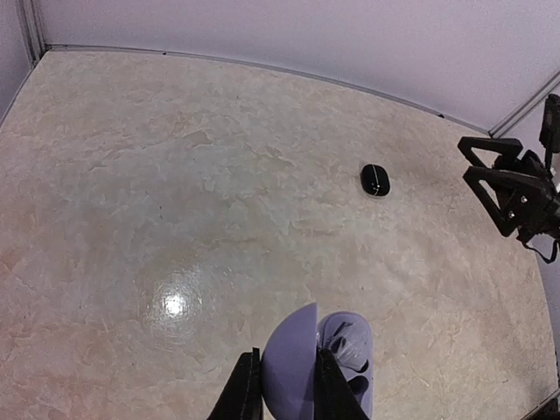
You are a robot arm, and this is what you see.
The surface at [405, 106] sits 25.0 in from the camera.
distance from the surface at [100, 89] to the surface at [294, 277] is roughly 16.2 in
The straight-line distance between the surface at [269, 192] and the surface at [132, 348] is 10.3 in.
The surface at [111, 97] is at a depth of 16.2 in.
The distance between the lens and the surface at [374, 31] is 19.9 in.
Of the surface at [269, 192] and the surface at [132, 348], the one in front from the camera's view is the surface at [132, 348].
